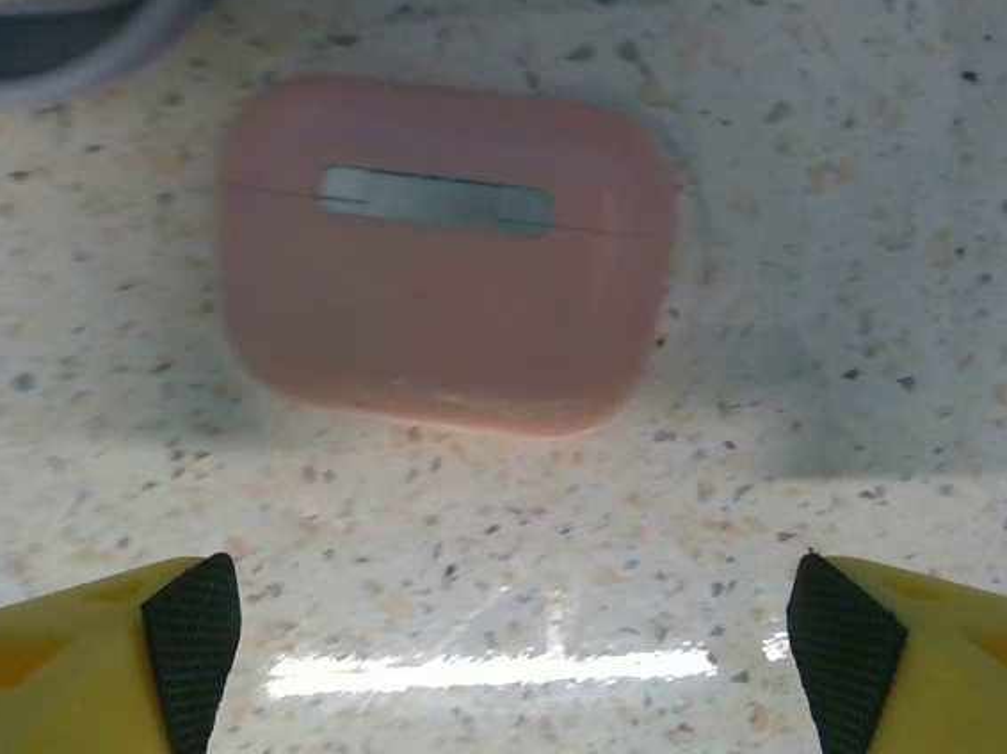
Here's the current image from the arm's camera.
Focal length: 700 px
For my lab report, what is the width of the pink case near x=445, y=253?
6.7 cm

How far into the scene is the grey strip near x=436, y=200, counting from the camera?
9.9 cm

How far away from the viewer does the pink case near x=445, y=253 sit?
10.0 cm

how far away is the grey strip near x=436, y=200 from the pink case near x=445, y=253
0.8 cm

